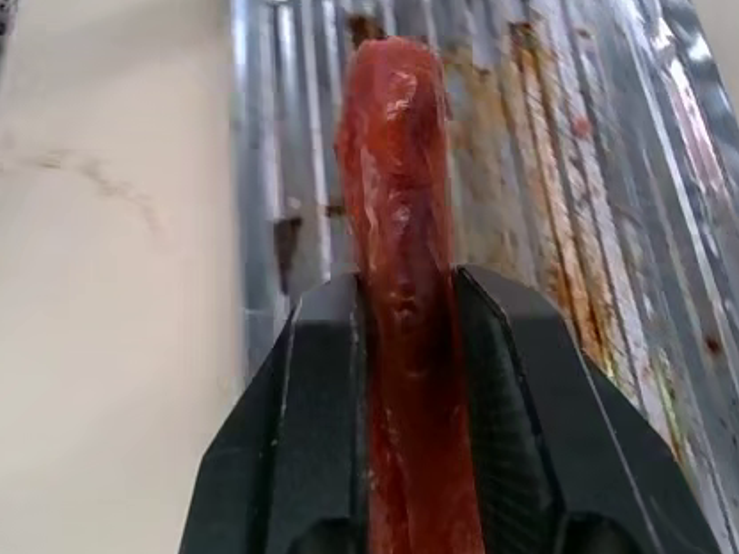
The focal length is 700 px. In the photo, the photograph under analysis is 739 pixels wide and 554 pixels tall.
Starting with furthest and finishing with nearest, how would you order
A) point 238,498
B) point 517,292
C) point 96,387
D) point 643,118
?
point 643,118 > point 96,387 > point 517,292 > point 238,498

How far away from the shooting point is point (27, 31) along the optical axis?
20.3cm

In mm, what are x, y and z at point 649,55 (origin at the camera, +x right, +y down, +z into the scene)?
(90, -71, 219)

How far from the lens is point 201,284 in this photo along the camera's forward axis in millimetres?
184

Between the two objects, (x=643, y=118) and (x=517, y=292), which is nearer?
(x=517, y=292)

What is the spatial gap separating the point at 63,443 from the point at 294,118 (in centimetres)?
10.3

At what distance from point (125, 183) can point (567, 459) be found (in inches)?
6.22

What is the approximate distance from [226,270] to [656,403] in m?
0.118

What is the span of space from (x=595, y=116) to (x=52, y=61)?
0.536ft

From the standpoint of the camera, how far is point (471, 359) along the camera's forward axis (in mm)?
86

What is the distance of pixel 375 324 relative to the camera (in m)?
0.094

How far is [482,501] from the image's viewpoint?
0.257ft

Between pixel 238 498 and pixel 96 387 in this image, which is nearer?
pixel 238 498

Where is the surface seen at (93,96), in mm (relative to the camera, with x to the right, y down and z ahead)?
(-79, -52, 197)

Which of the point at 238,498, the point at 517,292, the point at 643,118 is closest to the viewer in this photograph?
the point at 238,498

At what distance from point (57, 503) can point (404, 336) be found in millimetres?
111

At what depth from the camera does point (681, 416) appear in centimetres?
18.2

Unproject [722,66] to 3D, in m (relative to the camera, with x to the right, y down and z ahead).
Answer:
(0.114, -0.068, 0.220)

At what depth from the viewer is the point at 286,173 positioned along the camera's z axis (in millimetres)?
191

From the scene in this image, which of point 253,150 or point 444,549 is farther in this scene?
point 253,150

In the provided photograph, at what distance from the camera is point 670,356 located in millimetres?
187

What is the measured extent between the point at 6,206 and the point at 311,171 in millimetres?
81

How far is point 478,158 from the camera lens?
0.206 m
